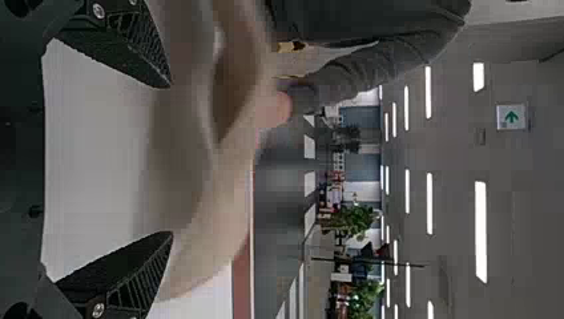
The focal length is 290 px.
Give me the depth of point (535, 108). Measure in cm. Looks like 259.8 cm.
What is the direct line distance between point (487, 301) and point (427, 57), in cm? That's roughly 399.0 cm.
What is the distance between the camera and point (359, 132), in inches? Looks like 330.0 in.
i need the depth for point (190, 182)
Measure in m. Around 0.472 m.
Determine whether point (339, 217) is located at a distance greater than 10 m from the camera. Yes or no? No.
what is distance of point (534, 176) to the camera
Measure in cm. About 263.5 cm.
